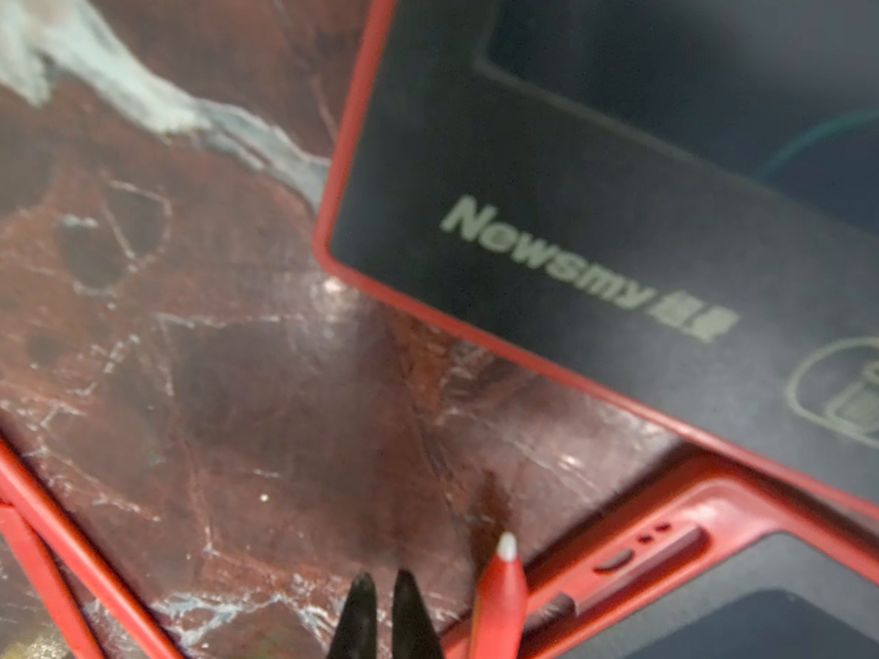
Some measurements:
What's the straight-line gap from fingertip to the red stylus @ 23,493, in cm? Straight-line range from the fingertips to the red stylus @ 23,493: 8.6 cm.
